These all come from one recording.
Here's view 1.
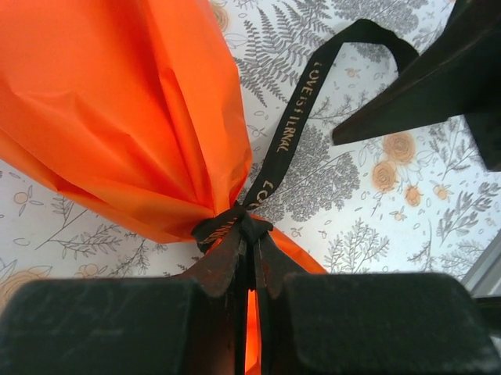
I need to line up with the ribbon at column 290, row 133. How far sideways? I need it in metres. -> Probably 0.036 metres right.
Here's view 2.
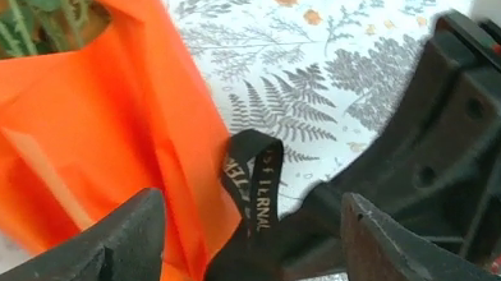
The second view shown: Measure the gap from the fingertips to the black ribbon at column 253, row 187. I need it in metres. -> I'd put it at 0.152 metres.
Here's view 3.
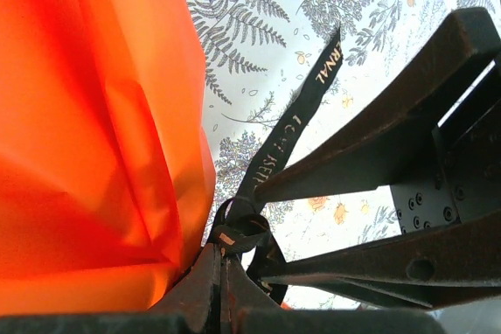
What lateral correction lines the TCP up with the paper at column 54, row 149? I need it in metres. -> Should be 0.062 metres left.
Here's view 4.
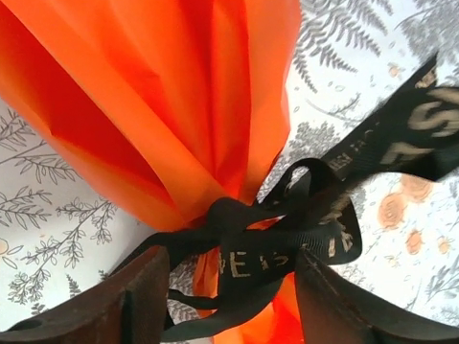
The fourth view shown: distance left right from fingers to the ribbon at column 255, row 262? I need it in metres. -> Best guess: 0.010 metres right.
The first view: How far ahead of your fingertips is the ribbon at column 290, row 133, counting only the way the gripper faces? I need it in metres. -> 0.137 metres in the pointing direction.
